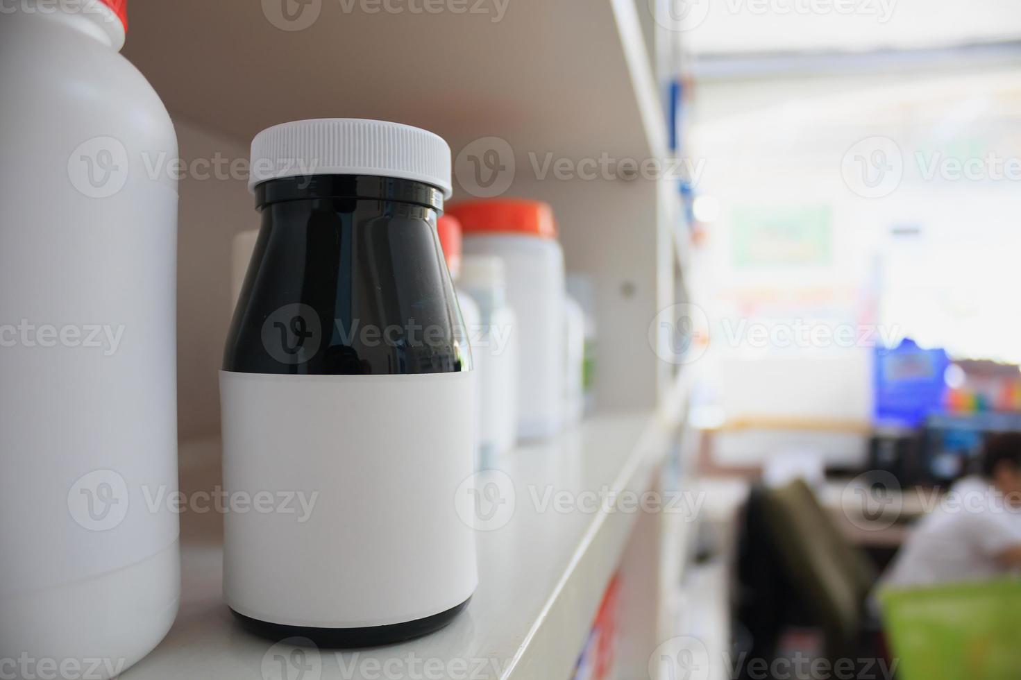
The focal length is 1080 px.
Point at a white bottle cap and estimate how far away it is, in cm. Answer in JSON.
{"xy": [350, 151], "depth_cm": 28.6}
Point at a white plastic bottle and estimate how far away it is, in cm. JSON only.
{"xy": [527, 299], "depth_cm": 54.1}
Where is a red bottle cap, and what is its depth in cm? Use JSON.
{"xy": [505, 216], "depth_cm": 53.4}
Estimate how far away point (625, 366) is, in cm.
69.4
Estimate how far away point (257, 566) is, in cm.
29.0
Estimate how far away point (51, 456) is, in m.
0.27
